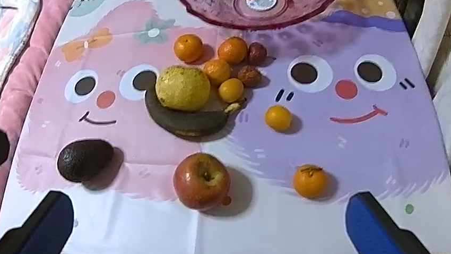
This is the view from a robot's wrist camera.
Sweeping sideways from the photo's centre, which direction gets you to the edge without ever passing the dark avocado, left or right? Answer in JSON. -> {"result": "right"}
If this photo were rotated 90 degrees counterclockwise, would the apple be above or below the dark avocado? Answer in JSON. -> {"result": "above"}
